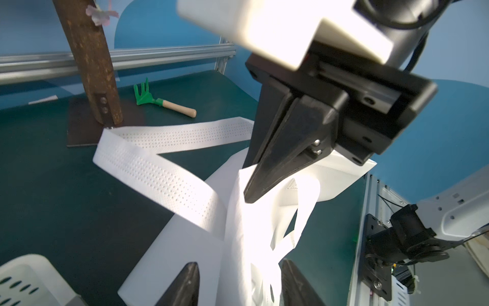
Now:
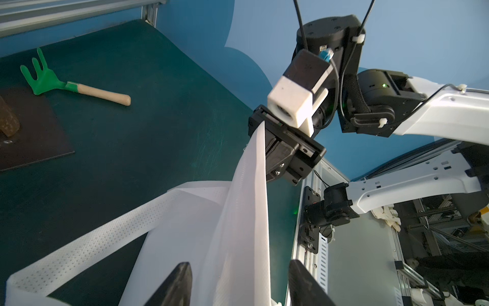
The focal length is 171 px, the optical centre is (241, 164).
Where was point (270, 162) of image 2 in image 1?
moved
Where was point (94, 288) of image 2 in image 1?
[133, 248]
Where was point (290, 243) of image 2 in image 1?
[347, 278]
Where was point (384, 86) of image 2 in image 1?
moved
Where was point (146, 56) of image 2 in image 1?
[212, 90]
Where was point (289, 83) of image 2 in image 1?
moved
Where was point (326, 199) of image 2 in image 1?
[400, 227]
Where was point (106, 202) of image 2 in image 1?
hidden
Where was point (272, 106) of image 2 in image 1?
moved
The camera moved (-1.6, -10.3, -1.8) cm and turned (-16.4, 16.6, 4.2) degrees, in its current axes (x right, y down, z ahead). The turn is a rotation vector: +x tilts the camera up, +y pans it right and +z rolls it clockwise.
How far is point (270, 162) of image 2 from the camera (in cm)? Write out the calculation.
In image 1: it moved, so can't triangulate
Estimated depth ~ 20.0 cm
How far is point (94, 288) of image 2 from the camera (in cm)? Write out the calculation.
In image 1: (133, 248)
Lens distortion: small, but non-square pixels can throw off triangulation
Estimated depth ~ 24.3 cm
